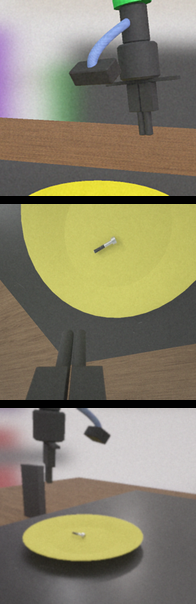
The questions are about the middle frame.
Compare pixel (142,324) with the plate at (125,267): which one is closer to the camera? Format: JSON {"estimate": "plate at (125,267)"}
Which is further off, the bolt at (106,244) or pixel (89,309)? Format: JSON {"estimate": "pixel (89,309)"}
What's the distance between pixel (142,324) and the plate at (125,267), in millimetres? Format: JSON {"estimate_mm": 131}
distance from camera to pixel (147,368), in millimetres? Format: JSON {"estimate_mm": 1575}
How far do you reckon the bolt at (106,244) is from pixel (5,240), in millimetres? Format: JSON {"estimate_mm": 166}
